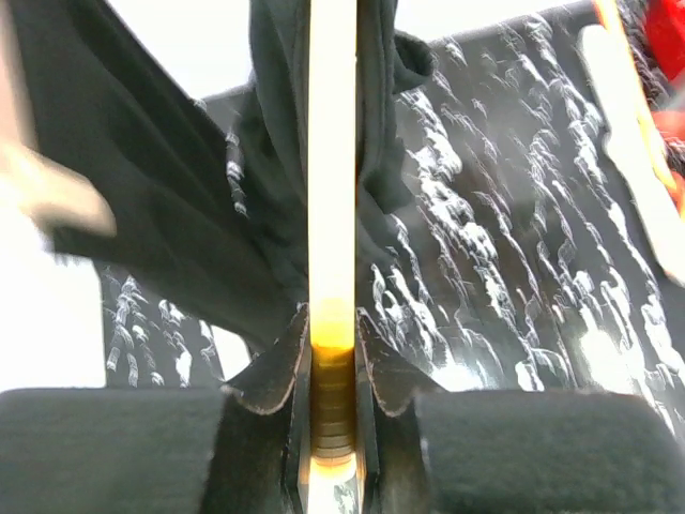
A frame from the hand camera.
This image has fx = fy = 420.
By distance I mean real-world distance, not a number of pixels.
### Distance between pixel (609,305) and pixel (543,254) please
Approximately 10.1cm

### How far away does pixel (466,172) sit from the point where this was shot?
Approximately 58.6cm

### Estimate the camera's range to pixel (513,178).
Approximately 57.8cm

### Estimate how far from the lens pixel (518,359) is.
Approximately 51.5cm

